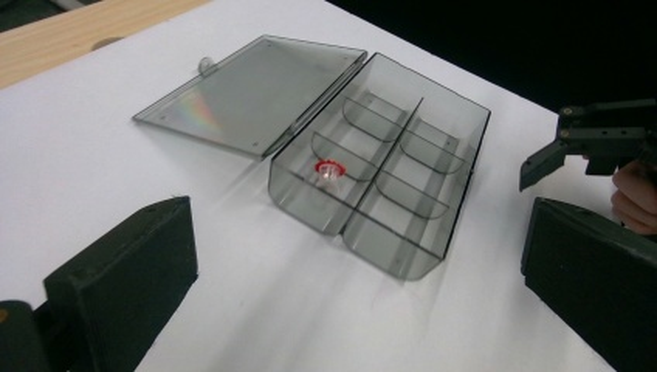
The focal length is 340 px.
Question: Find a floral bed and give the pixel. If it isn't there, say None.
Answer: None

